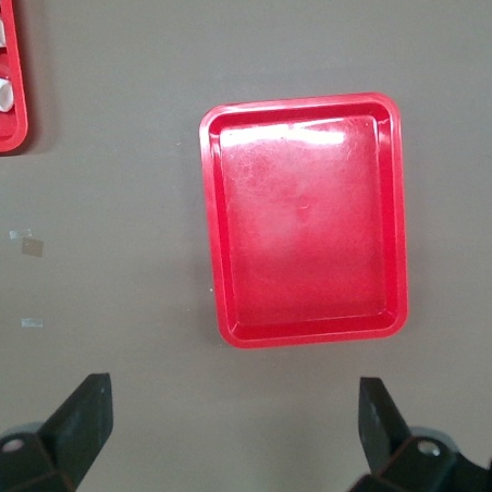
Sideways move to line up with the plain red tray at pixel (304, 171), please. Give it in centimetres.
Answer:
6.6 to the right
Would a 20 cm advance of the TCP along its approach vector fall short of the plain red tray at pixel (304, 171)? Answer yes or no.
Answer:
Yes.
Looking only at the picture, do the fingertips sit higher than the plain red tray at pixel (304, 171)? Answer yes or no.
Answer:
No.
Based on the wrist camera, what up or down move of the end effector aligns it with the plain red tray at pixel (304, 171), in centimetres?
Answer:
9.5 up
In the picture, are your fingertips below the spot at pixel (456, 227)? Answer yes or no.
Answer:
Yes.
